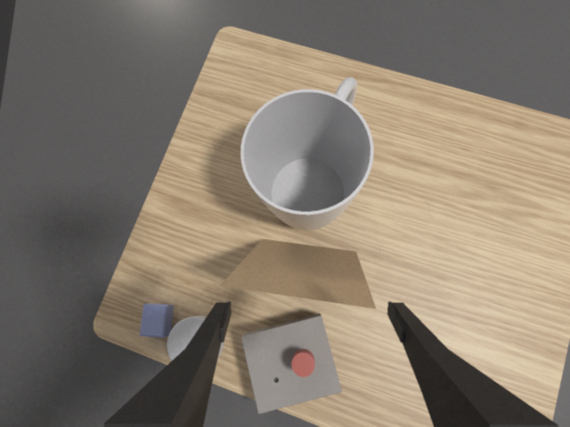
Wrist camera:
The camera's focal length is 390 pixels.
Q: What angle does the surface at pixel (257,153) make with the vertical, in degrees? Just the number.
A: 4
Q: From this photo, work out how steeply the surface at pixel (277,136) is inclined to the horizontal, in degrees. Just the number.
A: 86
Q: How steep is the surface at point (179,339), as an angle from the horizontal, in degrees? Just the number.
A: 0
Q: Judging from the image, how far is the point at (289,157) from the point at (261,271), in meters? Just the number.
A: 0.15
